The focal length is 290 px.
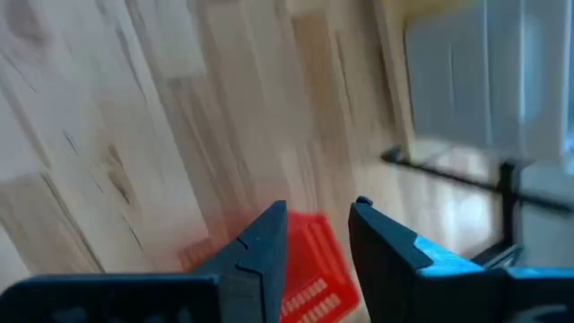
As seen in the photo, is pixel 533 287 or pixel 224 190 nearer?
pixel 533 287

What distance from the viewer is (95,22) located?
214mm

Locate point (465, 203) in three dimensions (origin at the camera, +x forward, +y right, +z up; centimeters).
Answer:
(41.4, 24.7, -5.7)

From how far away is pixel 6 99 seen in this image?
201 mm

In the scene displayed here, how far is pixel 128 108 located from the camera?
231 mm

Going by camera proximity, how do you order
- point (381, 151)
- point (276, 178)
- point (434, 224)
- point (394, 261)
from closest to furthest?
point (394, 261)
point (276, 178)
point (381, 151)
point (434, 224)

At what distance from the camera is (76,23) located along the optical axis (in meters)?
0.21

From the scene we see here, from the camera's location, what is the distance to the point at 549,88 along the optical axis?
23.1cm

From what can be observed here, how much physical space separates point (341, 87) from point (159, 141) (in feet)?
0.61

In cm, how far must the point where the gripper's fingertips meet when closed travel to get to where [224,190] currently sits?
18.0

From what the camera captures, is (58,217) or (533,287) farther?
(58,217)

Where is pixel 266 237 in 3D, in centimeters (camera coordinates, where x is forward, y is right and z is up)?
(7.4, -0.6, -1.9)

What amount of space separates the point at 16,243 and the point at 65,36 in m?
0.16

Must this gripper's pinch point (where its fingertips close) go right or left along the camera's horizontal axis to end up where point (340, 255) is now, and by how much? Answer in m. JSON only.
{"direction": "right", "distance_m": 0.035}

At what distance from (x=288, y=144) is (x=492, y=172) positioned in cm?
33.1

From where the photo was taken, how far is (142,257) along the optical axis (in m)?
0.25

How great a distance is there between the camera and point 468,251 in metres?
0.43

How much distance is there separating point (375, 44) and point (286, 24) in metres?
0.10

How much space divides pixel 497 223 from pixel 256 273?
51.4 centimetres

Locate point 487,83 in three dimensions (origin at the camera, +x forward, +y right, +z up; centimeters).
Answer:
(27.3, 18.4, 7.5)

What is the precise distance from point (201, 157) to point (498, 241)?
0.47m

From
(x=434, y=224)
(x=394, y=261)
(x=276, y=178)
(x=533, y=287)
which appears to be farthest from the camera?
(x=434, y=224)

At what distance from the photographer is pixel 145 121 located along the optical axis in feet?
0.78

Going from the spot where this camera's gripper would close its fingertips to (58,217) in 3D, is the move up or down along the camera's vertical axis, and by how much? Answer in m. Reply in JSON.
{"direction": "down", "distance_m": 0.024}

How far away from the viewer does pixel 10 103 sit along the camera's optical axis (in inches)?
7.96

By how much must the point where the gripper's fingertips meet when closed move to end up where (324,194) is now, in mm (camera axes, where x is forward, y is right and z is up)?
(209, 25, -15)
